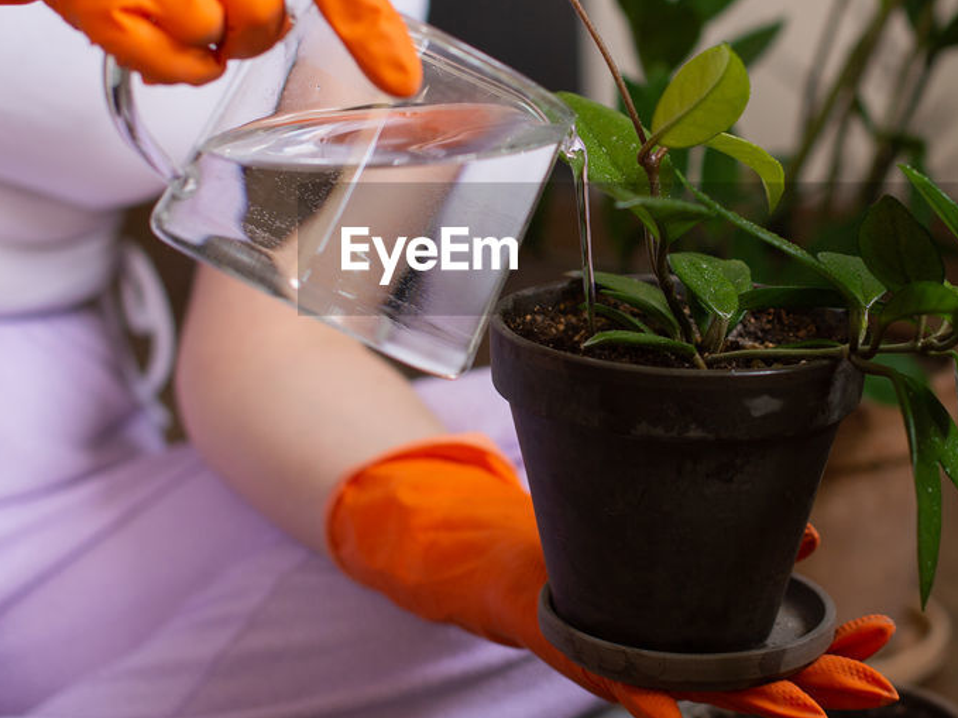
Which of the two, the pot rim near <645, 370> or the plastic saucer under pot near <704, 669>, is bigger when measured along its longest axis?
The pot rim
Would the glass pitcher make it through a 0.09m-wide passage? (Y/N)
N
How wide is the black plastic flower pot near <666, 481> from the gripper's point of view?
0.140m
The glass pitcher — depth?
0.866m
